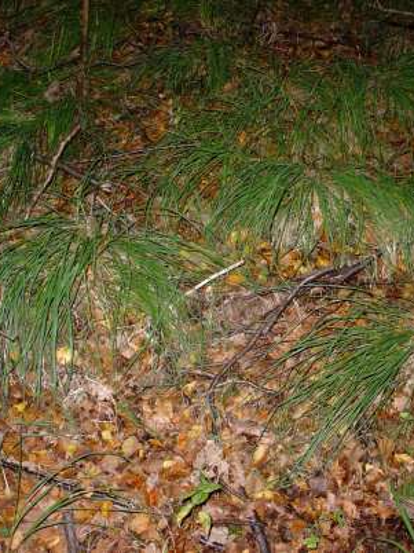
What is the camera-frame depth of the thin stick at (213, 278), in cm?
268.0
